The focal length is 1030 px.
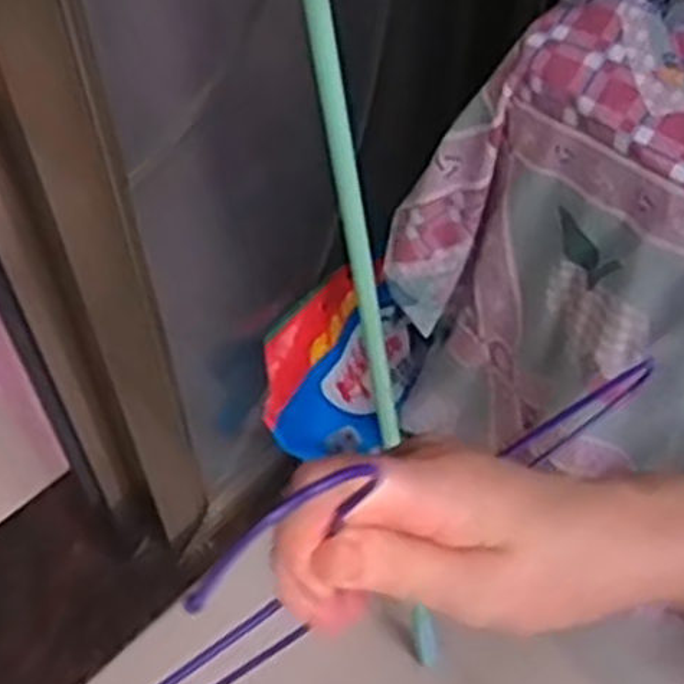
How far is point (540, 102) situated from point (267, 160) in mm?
422

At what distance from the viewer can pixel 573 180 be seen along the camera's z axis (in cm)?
81.2

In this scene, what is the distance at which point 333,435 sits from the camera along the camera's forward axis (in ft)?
4.566

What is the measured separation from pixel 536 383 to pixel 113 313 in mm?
425

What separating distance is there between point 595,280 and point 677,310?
0.077 meters

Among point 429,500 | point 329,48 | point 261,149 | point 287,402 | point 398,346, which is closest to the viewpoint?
point 429,500

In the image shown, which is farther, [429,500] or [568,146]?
[568,146]

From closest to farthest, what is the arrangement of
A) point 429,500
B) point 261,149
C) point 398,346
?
1. point 429,500
2. point 261,149
3. point 398,346

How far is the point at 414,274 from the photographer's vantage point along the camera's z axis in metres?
1.000

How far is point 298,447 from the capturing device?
4.347ft

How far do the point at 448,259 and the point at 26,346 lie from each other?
422 mm

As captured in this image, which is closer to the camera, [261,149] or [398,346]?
[261,149]

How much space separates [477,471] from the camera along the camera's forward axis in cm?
34.0

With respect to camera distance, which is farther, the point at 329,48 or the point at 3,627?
the point at 3,627

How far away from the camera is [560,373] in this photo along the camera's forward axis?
37.65 inches

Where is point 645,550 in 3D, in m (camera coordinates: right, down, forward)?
(0.102, 0.069, 0.350)

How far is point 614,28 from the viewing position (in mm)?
783

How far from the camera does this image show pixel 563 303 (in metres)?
0.911

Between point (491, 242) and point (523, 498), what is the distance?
25.12 inches

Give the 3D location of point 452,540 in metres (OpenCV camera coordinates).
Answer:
(0.035, 0.062, 0.330)

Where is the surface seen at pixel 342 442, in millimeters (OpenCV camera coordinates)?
(1, 133, 1412)

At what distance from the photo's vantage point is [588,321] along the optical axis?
0.871 metres

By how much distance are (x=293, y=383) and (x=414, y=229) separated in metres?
0.369
